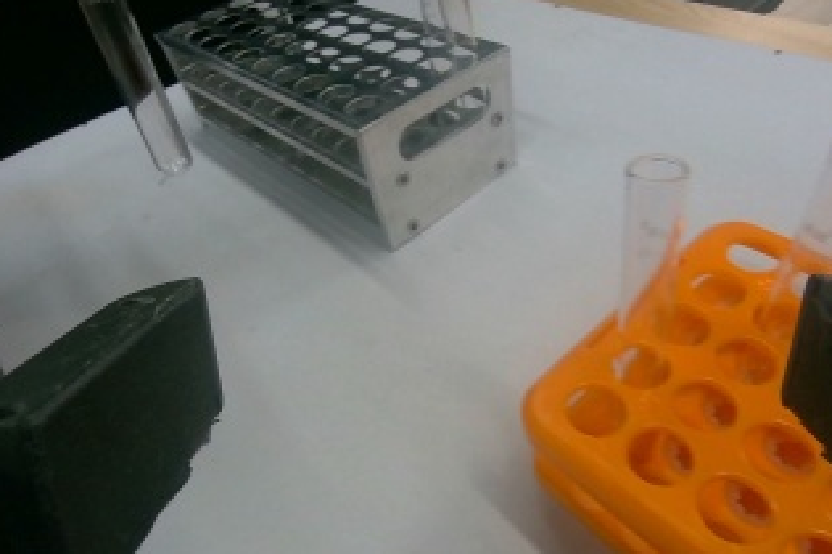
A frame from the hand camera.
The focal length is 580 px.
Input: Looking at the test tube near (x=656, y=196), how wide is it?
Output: Roughly 14 millimetres
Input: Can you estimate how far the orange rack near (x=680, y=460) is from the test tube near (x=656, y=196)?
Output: Roughly 76 millimetres
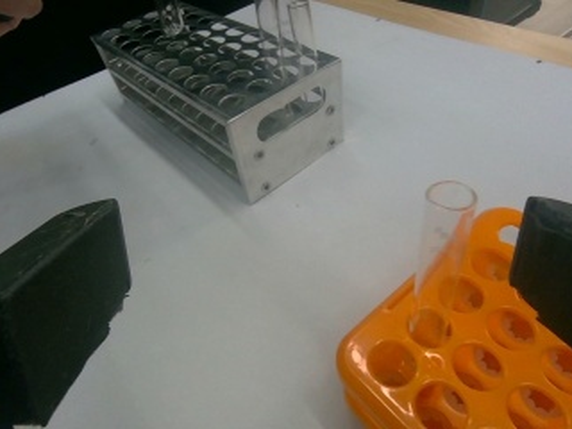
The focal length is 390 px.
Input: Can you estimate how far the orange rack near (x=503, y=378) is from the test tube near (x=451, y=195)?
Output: Roughly 76 millimetres
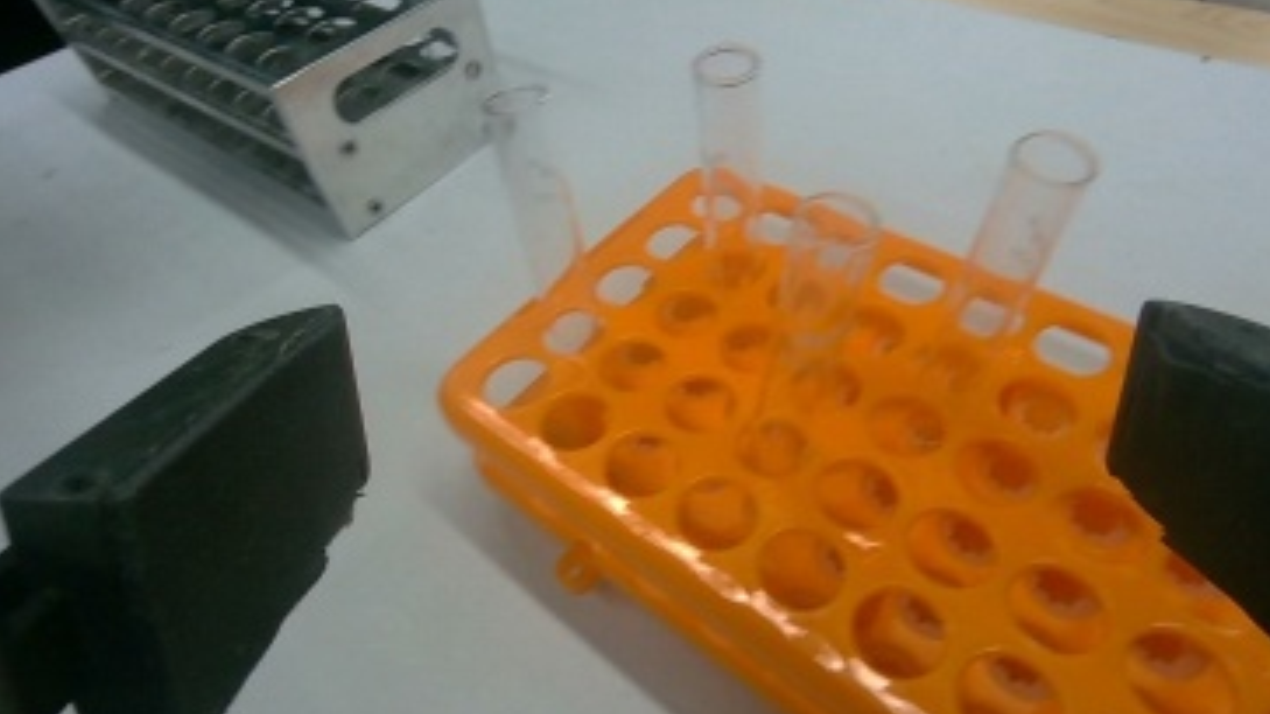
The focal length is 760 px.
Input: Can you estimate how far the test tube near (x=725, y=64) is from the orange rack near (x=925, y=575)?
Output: Roughly 118 millimetres
